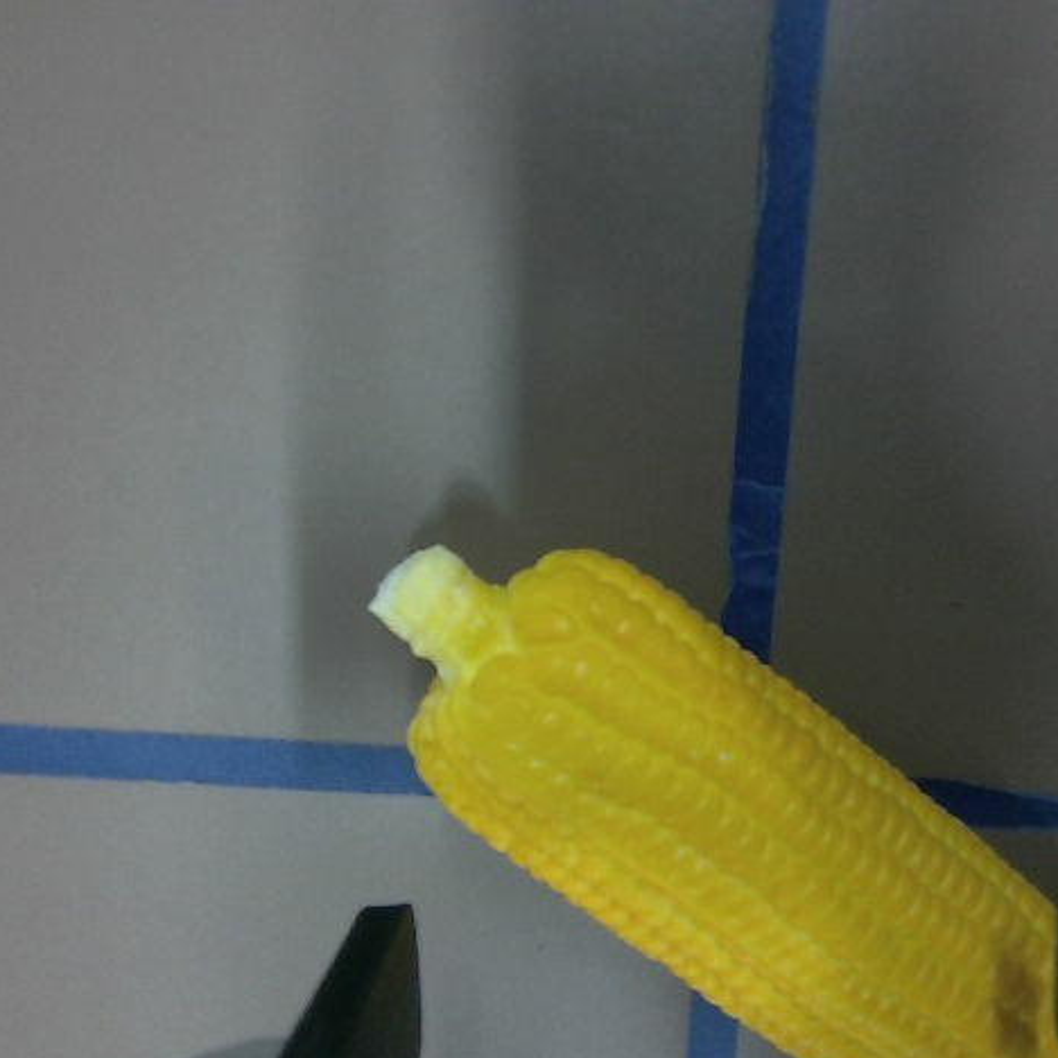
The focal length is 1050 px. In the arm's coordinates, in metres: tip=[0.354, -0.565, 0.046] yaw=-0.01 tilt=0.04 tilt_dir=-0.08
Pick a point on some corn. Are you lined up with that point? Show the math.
Corn: at (733, 814)
Spot straight below the gripper: (725, 905)
Offset right in the image ≈ 0.001 m
Offset up in the image ≈ 0.015 m
Image right, in the arm's axes = (cos(yaw), sin(yaw)) = (cos(-0.01), sin(-0.01)) = (1.000, -0.010)
Image up, in the arm's axes = (-sin(yaw), cos(yaw)) = (0.010, 1.000)
Move = offset right × image right + offset up × image up = 0.001 × (1.000, -0.010) + 0.015 × (0.010, 1.000) = (0.001, 0.015) m
Goal = tip + move = (0.354, -0.565) + (0.001, 0.015) = (0.355, -0.550) m
Distance to move = √(0.001² + 0.015²) = 0.015 m
Lined up (within 0.02 m)? 0.015 < 0.02, so yes
